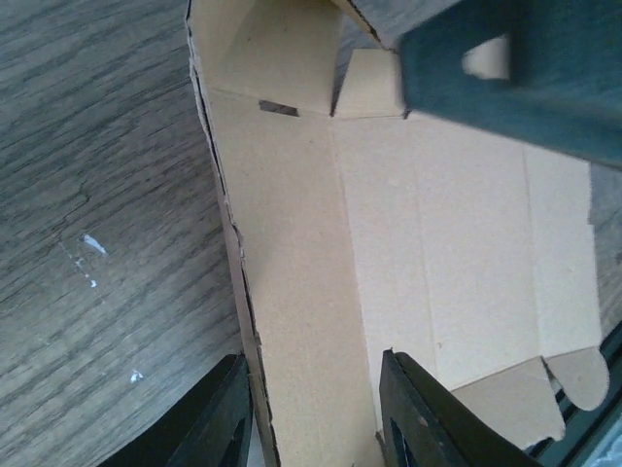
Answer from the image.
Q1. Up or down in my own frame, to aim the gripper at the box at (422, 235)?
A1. Move the gripper down.

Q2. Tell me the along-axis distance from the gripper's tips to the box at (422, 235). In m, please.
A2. The box at (422, 235) is 0.136 metres ahead.

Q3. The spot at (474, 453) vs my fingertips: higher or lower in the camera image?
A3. The spot at (474, 453) is lower in the camera image.

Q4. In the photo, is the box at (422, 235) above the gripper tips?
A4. Yes.

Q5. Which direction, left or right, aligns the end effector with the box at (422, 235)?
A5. From what I can see, right.

